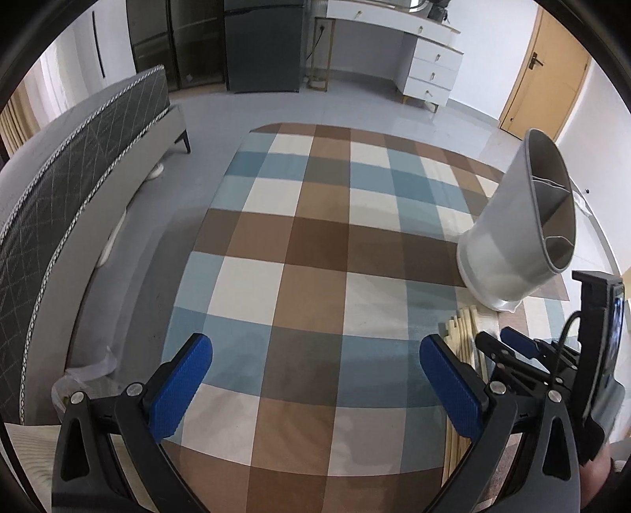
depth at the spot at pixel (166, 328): 0.52 m
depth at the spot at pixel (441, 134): 1.18 m
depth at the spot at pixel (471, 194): 0.33 m
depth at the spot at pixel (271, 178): 0.30 m
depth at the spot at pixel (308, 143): 0.35 m
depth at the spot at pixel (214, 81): 1.23 m
